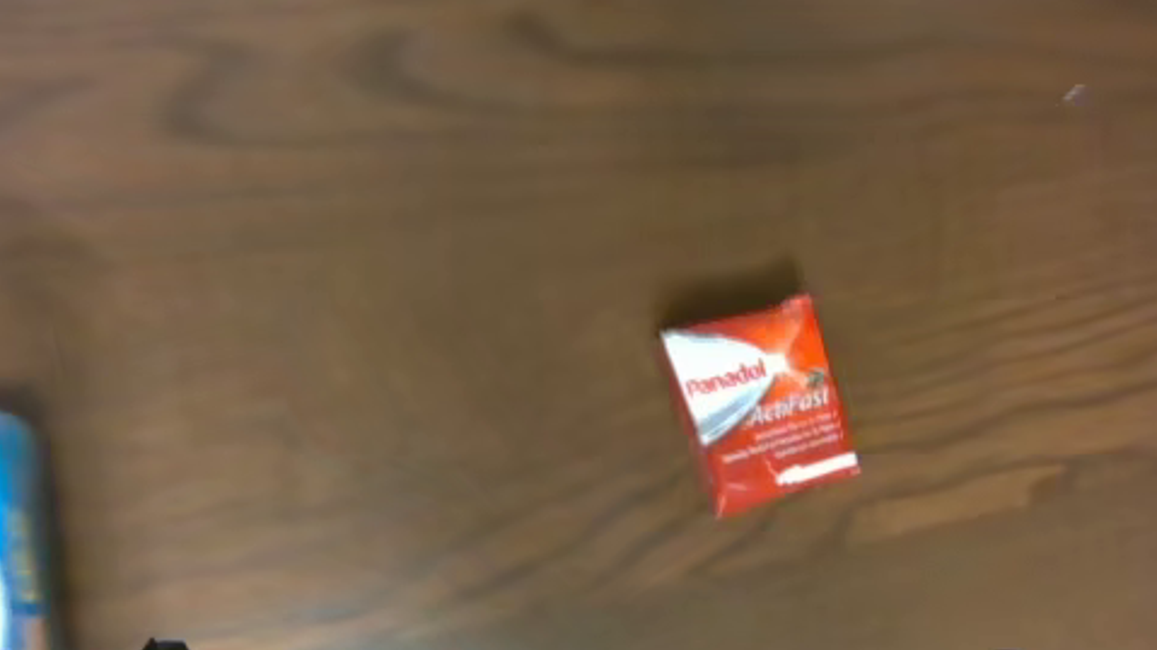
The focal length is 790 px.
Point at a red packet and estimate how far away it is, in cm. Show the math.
Pixel: (754, 387)
Edges: (735, 317), (786, 491)
Span in pixels = √((786 − 735)² + (491 − 317)²) = 181 px
Real span ≈ 8.1 cm
Distance from the camera = focal length × real span / span in pixels = 790 × 8.1 / 181 = 35.4 cm
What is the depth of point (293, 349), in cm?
36.9
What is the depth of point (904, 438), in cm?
39.4
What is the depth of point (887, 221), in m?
0.398
